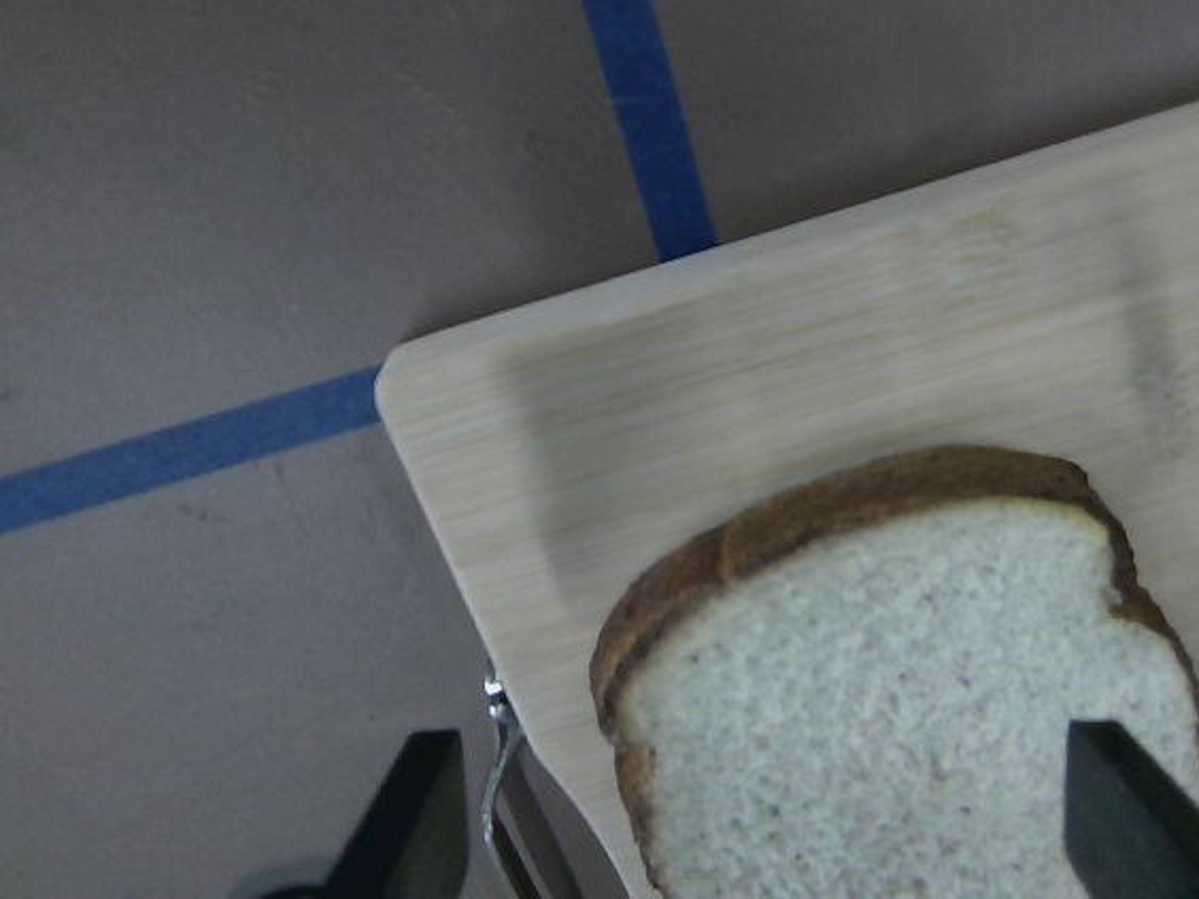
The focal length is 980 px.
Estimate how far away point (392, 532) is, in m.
0.178
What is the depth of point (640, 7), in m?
0.147
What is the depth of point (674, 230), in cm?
16.0
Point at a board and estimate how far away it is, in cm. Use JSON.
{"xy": [1127, 302], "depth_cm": 15.6}
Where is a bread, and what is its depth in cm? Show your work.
Pixel: (838, 687)
Endpoints: (620, 783), (1165, 623)
Size in pixels = sqrt((1165 - 620)^2 + (783 - 623)^2) = 568 px
Real size ≈ 9.7 cm
Distance = focal length * real size / size in pixels = 980 * 9.7 / 568 = 16.7 cm
